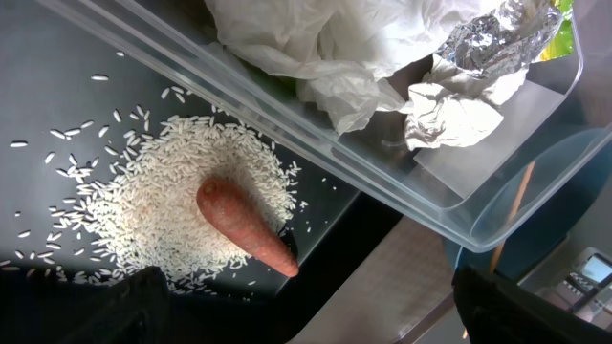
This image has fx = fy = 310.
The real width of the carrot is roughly 23 mm.
